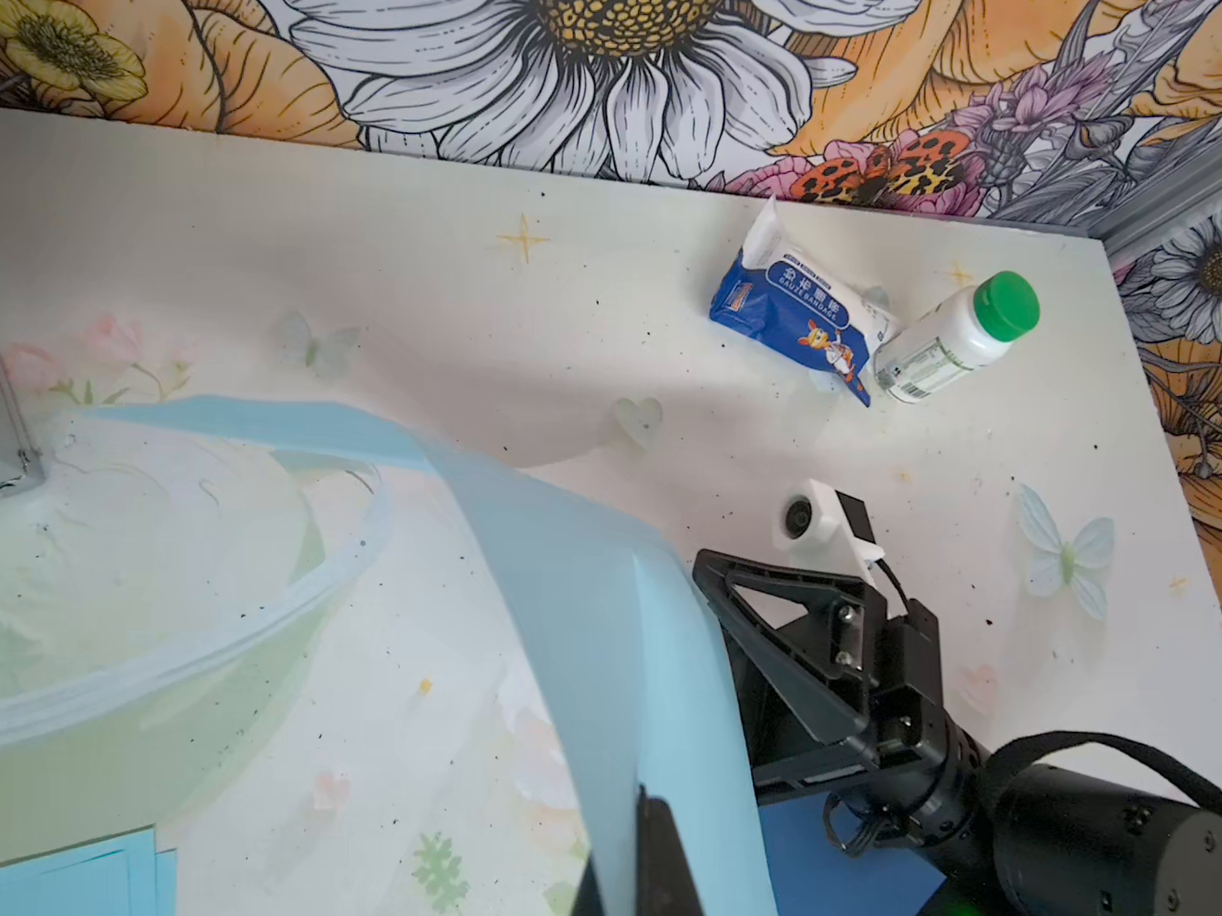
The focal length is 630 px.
(1) If the image were rotated 180 degrees, which side would the small packet near <807, 315> be on, left or right? Answer in JSON.
Solution: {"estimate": "left"}
(2) Suppose the lens faces north horizontally: is the white bottle near <969, 331> more to the east or west of the image centre? Answer in JSON.
Solution: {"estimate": "east"}
